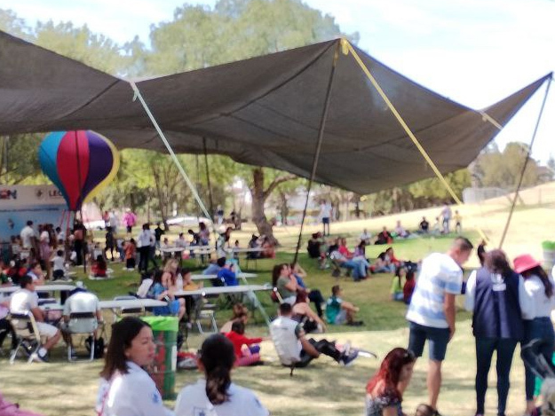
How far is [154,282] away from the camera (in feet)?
38.2

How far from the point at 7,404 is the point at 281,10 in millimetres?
28281

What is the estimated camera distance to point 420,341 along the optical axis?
240 inches

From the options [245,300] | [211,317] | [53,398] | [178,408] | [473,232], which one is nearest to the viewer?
[178,408]

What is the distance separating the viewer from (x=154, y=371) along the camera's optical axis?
7.01m

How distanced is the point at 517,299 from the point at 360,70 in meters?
3.26

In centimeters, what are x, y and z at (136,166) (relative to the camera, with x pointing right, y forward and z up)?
(-582, 3430, 172)

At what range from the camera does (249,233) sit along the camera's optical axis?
3570 centimetres

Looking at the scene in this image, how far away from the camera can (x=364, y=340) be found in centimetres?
1035

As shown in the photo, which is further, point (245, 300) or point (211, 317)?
point (245, 300)

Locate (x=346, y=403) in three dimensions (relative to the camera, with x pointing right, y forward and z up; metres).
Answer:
(0.59, 6.91, -1.66)

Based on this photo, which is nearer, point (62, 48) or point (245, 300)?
point (245, 300)

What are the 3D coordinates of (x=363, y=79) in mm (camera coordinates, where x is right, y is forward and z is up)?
(886, 8432, 1319)

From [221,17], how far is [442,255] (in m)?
28.9

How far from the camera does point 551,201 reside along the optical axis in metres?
46.9

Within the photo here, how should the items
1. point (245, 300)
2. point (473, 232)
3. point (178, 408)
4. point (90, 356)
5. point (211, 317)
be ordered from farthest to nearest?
point (473, 232), point (245, 300), point (211, 317), point (90, 356), point (178, 408)

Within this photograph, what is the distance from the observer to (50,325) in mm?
9252

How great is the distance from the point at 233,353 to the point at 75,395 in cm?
416

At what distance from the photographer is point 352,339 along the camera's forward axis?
1043 centimetres

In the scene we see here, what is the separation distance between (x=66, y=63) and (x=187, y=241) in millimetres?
15705

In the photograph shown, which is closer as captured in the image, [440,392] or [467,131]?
[440,392]

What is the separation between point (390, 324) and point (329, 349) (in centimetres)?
325

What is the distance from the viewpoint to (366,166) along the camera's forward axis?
44.7ft
